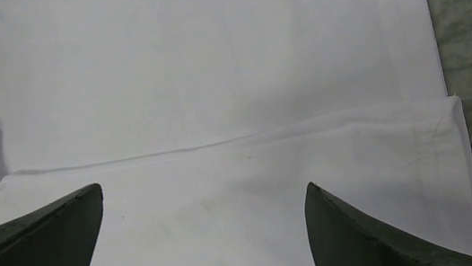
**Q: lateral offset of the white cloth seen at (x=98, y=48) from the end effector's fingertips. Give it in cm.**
left by 8.1cm

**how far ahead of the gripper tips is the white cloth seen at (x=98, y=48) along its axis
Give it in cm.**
14.1cm

